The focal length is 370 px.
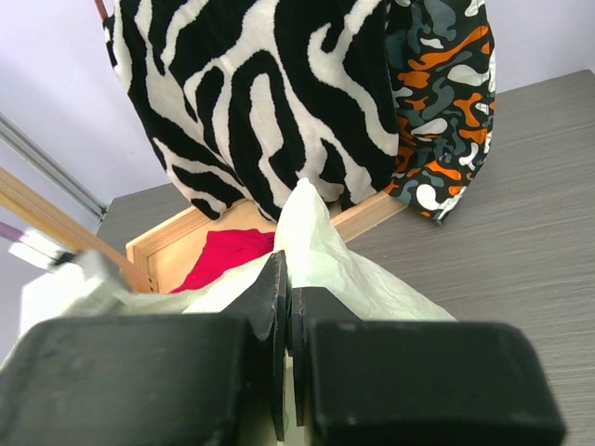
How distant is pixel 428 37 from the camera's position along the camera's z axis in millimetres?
351

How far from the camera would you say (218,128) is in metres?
0.530

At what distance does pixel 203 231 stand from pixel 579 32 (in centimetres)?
76.2

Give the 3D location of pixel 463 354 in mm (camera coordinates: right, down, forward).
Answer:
(15, 12, 33)

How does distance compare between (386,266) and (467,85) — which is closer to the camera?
(467,85)

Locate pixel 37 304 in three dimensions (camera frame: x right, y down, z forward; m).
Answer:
(-0.126, 0.039, 0.174)

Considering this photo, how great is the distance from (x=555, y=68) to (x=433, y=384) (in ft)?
2.740

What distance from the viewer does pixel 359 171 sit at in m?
0.498

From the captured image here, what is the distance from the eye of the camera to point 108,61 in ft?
2.236

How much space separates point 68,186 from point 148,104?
20.00 inches

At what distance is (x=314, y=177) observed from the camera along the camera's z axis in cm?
52.2

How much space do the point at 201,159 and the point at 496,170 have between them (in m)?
0.497

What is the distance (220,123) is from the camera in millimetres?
522

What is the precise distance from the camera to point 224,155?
0.574 m

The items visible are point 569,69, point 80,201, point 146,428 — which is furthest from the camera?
point 80,201

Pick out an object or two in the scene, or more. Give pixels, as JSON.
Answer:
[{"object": "bag", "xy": [321, 245]}]

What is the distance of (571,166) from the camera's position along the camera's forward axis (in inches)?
21.57

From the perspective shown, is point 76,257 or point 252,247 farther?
point 252,247
